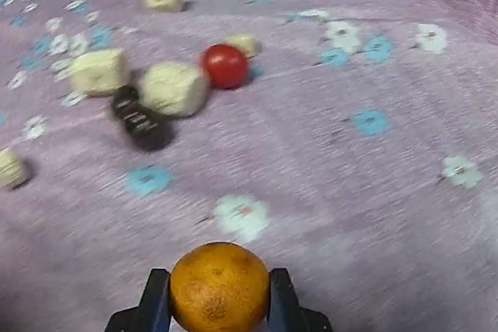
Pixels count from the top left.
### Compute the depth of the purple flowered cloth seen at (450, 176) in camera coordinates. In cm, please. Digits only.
15.8

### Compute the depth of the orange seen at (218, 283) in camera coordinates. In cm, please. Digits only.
10.3

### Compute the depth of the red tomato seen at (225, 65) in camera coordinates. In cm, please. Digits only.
21.3

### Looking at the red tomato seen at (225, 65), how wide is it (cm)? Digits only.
2.8

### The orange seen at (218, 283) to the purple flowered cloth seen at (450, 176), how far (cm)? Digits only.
12.9

